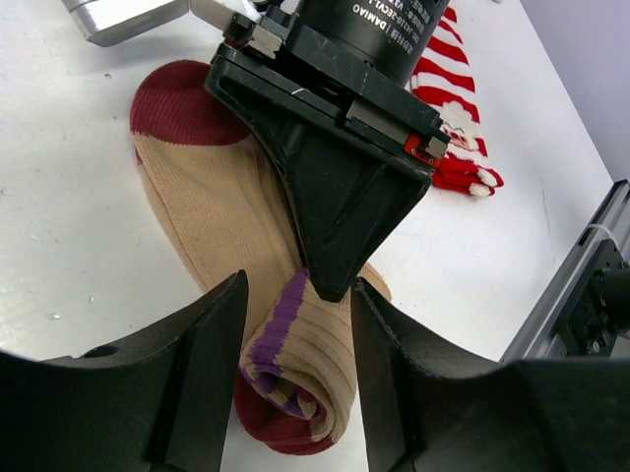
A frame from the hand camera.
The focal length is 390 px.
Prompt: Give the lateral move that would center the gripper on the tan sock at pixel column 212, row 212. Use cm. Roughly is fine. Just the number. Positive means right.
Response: -4

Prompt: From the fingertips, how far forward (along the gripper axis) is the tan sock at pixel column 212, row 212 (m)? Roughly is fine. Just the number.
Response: 0.05

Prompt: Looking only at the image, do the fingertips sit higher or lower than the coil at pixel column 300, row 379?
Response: higher

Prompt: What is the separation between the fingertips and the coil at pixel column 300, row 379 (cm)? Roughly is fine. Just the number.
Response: 4

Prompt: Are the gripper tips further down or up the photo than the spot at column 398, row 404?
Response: up

